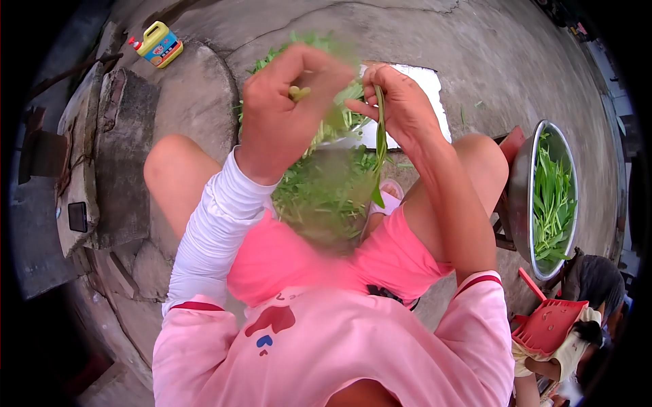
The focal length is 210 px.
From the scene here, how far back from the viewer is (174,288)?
0.188 meters

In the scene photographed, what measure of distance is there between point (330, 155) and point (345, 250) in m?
0.294

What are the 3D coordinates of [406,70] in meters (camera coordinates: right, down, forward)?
(0.277, -0.467, 0.575)

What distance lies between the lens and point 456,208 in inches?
8.33

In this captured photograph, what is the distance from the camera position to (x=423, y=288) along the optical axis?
14.15 inches

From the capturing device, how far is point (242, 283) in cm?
33.6

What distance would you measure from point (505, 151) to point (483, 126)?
376 millimetres

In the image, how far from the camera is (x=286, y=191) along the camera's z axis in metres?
0.604

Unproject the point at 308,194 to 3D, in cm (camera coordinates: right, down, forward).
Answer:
(-5.2, -2.9, 59.6)

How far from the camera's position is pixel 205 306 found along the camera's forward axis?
0.596 feet

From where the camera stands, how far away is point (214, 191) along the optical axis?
0.187 m

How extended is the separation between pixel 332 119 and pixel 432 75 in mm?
459

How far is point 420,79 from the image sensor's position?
0.576m

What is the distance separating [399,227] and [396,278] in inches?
3.97

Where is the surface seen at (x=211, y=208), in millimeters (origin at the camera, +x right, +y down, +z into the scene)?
(-112, 4, 179)

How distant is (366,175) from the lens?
0.625 meters
